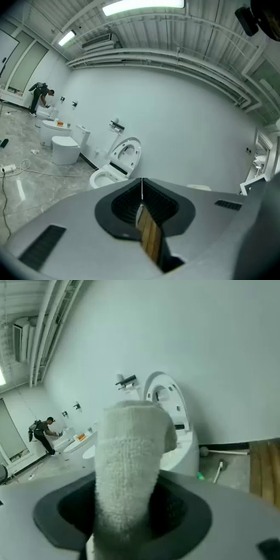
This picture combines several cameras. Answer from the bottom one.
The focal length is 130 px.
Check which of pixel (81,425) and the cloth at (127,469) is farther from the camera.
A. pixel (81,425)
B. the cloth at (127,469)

A

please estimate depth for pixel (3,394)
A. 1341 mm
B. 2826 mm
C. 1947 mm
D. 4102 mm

B

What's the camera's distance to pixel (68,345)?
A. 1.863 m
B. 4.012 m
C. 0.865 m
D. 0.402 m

A

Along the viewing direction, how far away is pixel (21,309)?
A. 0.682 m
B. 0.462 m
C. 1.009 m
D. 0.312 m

C

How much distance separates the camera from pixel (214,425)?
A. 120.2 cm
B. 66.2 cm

A

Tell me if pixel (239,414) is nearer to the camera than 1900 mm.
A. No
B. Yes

B

